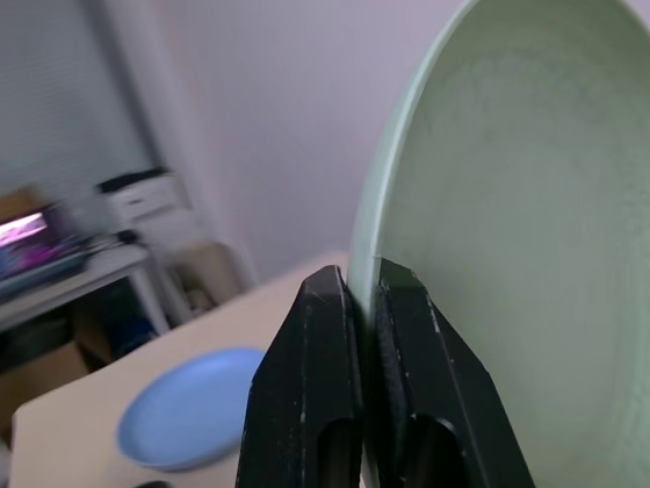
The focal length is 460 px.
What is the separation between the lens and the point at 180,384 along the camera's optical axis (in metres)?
0.588

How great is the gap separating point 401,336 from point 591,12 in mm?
127

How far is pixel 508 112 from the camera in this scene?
0.444 feet

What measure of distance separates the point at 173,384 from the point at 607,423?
0.531 metres

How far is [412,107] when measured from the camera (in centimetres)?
8.3

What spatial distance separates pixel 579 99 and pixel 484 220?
63 mm

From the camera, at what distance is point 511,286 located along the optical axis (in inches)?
5.33

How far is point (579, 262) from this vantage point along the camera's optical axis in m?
0.160

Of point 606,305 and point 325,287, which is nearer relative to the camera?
point 325,287

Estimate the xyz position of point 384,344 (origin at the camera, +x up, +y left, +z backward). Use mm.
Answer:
(-16, -9, -72)

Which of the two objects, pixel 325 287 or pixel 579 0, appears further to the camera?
pixel 579 0

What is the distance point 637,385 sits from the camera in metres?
0.169

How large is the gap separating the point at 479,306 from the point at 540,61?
0.077 meters

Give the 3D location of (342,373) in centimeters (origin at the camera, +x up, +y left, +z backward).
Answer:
(-1.8, -0.2, -6.4)

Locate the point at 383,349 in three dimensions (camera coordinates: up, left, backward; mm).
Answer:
(-17, -9, -72)

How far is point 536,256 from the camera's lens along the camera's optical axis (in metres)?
0.144

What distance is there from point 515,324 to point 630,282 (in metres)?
0.073

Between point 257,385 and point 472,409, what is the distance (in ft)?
0.098

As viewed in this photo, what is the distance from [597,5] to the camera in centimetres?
13.6

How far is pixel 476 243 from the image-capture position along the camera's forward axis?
4.99 inches

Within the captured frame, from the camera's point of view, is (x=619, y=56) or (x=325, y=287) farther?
(x=619, y=56)
